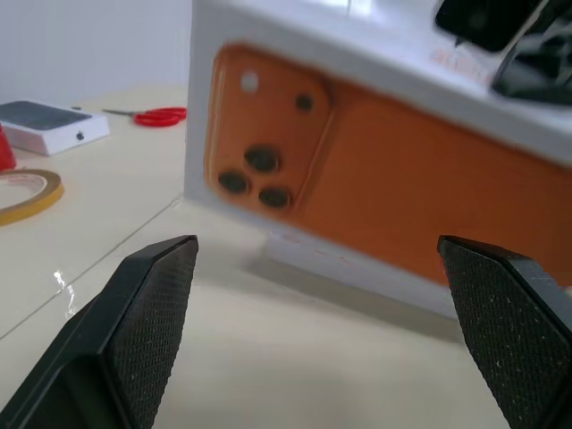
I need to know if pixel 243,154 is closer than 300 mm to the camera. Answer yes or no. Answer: Yes
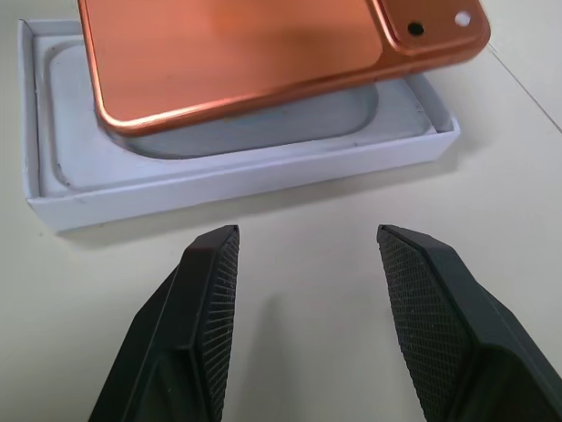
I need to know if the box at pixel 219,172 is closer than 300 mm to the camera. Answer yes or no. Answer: Yes
